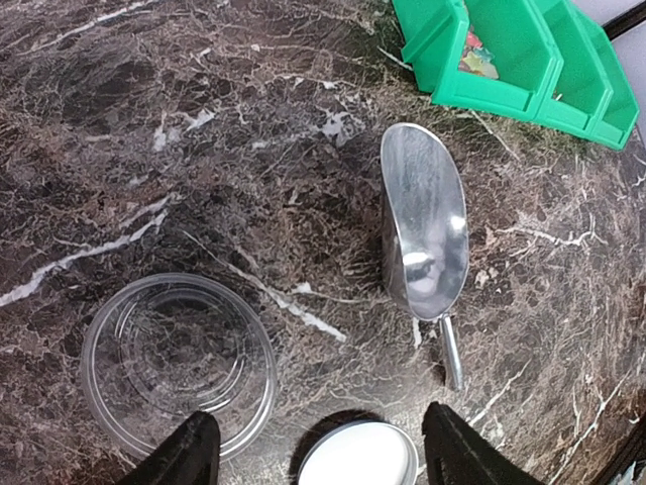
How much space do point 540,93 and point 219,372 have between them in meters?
0.333

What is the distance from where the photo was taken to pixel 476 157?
270 mm

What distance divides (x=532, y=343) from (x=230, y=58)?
340 millimetres

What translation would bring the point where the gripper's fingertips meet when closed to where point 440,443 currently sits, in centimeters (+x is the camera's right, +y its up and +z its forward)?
(3.1, 0.1, -1.4)

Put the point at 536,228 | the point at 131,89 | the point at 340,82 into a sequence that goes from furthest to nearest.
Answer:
the point at 536,228
the point at 340,82
the point at 131,89

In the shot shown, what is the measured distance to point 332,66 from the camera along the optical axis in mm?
239

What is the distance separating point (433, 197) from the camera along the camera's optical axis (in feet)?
0.621

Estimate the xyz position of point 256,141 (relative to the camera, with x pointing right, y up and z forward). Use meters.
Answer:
(-0.037, 0.065, 0.212)

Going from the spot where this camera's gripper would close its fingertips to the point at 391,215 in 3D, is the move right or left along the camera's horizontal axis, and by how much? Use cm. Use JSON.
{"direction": "right", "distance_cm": 3.5}

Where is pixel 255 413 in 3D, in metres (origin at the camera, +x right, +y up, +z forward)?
(-0.035, -0.100, 0.186)

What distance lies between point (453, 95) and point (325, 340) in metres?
0.196

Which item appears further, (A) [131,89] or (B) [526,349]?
(B) [526,349]

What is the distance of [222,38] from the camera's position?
215 mm

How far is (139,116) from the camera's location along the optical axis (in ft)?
0.625

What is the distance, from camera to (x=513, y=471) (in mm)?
54

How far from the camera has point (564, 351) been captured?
0.277 meters

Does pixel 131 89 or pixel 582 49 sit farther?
pixel 582 49

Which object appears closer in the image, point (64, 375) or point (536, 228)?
point (64, 375)

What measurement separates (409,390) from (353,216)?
12.5 centimetres

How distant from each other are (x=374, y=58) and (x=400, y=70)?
0.079 ft

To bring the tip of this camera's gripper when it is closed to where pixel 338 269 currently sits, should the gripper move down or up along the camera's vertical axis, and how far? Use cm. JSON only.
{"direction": "up", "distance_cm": 3.8}

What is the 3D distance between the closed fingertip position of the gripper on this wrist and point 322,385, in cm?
11.3

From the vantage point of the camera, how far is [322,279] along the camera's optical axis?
0.694 ft

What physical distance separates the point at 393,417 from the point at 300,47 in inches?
10.78

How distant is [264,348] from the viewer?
0.638 ft

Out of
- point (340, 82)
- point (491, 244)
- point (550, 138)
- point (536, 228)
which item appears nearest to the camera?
point (340, 82)

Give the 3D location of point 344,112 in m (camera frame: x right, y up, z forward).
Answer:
(0.021, 0.093, 0.235)
